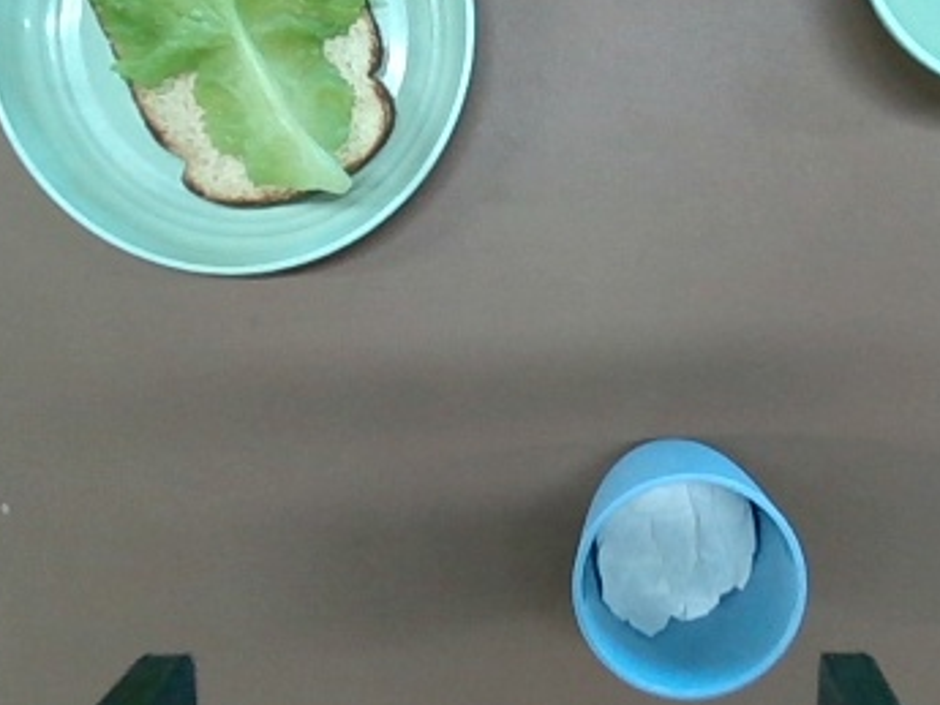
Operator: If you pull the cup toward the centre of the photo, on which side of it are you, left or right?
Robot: left
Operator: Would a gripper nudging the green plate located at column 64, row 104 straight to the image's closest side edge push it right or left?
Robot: left
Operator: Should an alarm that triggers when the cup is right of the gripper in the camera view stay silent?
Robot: no
